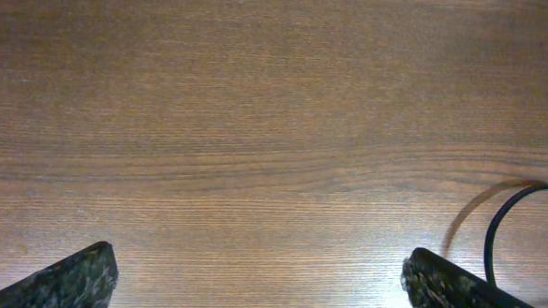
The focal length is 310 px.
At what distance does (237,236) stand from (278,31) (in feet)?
0.599

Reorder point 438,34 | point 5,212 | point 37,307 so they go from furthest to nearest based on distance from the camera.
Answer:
point 438,34 > point 5,212 > point 37,307

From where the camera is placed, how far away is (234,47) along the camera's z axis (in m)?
0.264

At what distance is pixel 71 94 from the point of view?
0.251 m

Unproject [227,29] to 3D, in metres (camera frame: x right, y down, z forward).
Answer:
(-0.041, -0.109, 0.264)

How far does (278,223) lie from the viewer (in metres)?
0.264

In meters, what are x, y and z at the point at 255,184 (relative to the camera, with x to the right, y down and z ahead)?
(-0.016, 0.027, 0.263)

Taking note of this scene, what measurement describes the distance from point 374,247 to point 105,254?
9.30 inches

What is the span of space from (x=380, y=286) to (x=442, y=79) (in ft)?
0.643

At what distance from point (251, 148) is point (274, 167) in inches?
1.00

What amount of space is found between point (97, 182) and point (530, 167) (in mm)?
390

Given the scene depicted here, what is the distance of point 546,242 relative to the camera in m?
0.286

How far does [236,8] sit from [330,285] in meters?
0.256

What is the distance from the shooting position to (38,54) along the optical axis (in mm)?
249

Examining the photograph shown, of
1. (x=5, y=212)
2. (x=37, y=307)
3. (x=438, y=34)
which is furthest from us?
(x=438, y=34)

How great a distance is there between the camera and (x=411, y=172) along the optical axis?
276mm

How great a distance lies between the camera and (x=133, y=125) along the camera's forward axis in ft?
0.835

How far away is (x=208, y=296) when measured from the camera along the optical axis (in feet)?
0.842

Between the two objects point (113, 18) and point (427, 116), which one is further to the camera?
point (427, 116)

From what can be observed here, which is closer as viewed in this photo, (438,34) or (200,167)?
(200,167)

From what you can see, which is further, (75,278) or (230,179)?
(230,179)

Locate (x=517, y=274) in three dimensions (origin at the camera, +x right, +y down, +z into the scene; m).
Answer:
(0.225, 0.112, 0.283)

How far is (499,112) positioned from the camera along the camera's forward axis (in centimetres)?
28.5
